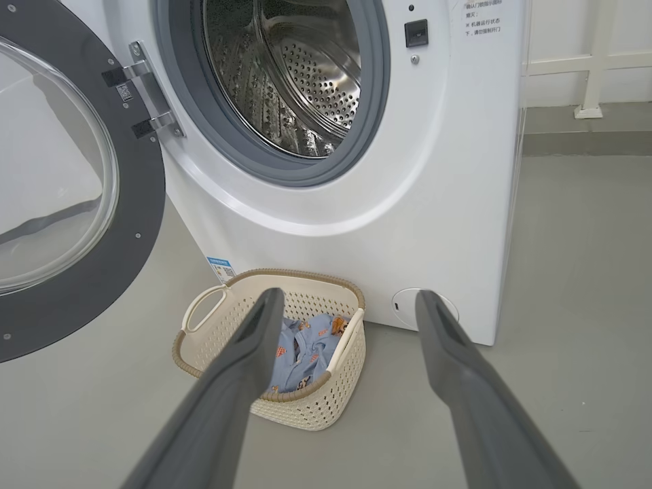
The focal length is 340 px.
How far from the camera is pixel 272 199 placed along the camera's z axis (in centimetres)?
55.2

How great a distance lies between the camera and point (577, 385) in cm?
45.8

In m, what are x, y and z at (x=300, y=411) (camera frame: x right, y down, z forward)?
(-0.033, 0.214, 0.435)

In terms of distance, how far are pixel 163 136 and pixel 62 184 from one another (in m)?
0.165

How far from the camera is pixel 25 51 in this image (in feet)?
1.238

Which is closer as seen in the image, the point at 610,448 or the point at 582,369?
the point at 610,448

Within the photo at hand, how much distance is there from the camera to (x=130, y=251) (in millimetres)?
510

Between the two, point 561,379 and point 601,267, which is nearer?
point 561,379

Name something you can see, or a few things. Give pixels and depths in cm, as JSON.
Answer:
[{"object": "metal hinge", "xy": [147, 96], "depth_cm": 49.1}]

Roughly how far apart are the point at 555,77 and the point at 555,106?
0.093 m

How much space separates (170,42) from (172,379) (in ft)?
1.877

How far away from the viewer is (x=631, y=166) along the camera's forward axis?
0.834 m

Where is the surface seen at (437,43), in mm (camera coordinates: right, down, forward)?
(103, -188, 309)

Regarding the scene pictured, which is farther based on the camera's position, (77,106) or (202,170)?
(202,170)

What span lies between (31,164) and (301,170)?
0.333 m

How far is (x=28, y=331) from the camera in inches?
17.00

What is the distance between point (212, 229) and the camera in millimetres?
657

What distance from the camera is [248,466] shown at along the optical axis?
1.572 ft
